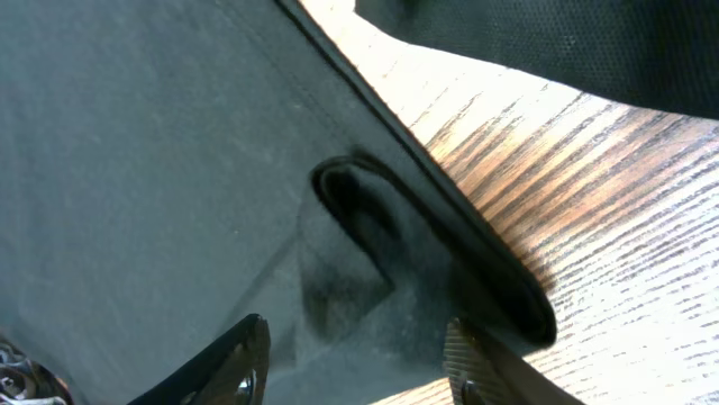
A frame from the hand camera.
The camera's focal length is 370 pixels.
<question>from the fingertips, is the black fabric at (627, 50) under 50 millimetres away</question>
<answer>no</answer>
